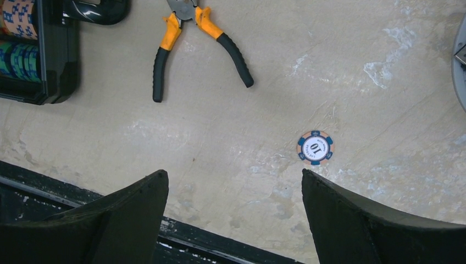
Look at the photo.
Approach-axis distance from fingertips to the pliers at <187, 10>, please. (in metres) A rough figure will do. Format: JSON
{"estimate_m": 0.17}

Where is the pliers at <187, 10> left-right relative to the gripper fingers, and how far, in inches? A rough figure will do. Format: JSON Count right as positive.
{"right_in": -2}

